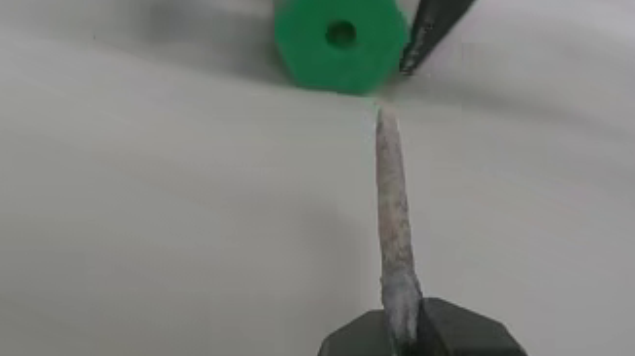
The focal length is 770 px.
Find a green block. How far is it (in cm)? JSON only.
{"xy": [337, 12], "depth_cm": 16.7}
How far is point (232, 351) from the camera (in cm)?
11.9
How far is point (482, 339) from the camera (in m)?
0.080
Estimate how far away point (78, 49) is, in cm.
17.8
